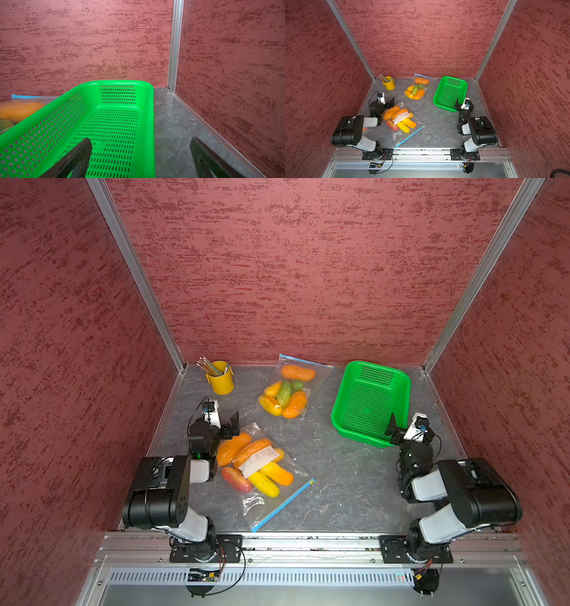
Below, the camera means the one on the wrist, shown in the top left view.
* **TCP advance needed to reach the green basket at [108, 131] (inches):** 5.6
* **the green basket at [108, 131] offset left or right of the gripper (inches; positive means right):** -3.8
